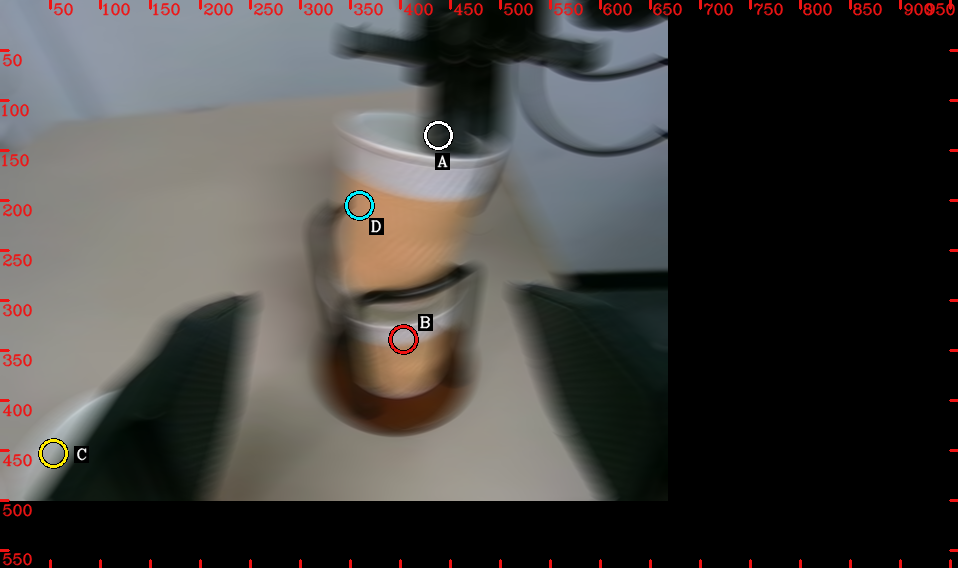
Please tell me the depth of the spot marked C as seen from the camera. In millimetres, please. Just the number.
182
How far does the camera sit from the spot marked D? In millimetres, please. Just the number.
195
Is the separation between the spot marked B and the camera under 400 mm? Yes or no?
yes
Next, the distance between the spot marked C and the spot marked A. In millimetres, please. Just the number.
231
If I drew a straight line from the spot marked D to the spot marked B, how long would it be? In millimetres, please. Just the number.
81
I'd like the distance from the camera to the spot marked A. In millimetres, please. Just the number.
198
